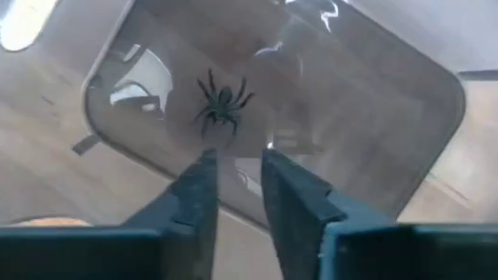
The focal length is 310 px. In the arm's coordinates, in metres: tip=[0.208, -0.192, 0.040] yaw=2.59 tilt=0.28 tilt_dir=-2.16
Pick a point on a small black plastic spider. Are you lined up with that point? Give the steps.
Small black plastic spider: pixel (220, 111)
Going straight down, the gripper lands at: (233, 137)
Offset right in the image ≈ -0.007 m
Offset up in the image ≈ 0.013 m
Image right, in the arm's axes = (cos(yaw), sin(yaw)) = (cos(2.59), sin(2.59)) = (-0.852, 0.524)
Image up, in the arm's axes = (-sin(yaw), cos(yaw)) = (-0.524, -0.852)
Move = offset right × image right + offset up × image up = -0.007 × (-0.852, 0.524) + 0.013 × (-0.524, -0.852) = (-0.001, -0.015) m
New position = tip + move = (0.208, -0.192) + (-0.001, -0.015) = (0.207, -0.207) m
Distance to move = √((-0.001)² + (-0.015)²) = 0.015 m
Lined up (within 0.02 m)? 0.015 < 0.02, so yes
